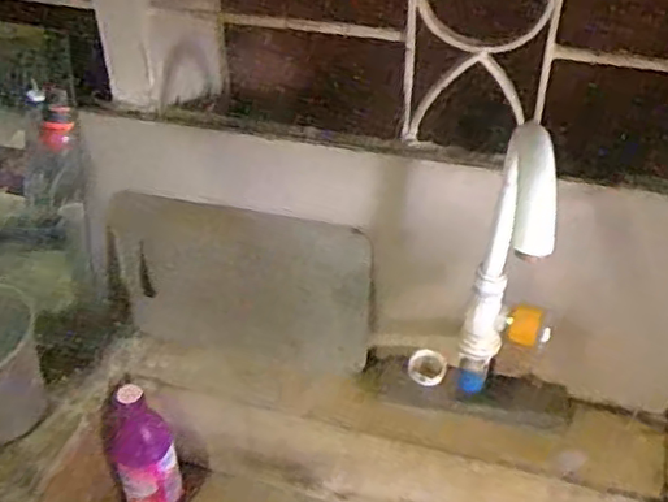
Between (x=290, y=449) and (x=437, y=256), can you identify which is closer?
(x=437, y=256)

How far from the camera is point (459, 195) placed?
2.490 feet

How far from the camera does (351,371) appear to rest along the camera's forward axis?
35.88 inches

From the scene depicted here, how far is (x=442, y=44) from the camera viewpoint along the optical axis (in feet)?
2.239

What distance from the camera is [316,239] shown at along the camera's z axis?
2.768 ft

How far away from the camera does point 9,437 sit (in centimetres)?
81.9

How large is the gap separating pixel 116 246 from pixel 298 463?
0.335 m

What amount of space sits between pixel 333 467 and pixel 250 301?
23.0 centimetres

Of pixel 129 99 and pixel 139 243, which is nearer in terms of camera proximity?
pixel 129 99

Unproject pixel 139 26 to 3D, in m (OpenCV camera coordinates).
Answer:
(-0.186, -0.215, 0.757)

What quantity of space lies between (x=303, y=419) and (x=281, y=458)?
57 millimetres

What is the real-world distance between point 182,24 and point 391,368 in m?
0.437

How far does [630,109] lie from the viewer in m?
0.691

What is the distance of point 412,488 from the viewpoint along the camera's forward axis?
0.944 meters

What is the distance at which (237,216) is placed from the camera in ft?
2.767

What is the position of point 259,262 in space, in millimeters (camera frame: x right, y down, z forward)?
(-82, 12, 866)

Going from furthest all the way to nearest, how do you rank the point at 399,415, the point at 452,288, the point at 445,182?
the point at 399,415 > the point at 452,288 > the point at 445,182

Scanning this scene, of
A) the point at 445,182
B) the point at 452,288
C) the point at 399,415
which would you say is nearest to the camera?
the point at 445,182

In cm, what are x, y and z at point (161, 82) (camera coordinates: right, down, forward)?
(-17.5, -17.1, 80.2)

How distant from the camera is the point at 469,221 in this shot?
776mm

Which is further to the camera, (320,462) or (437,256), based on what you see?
(320,462)

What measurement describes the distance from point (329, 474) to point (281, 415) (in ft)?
0.300

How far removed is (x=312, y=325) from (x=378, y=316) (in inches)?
3.14
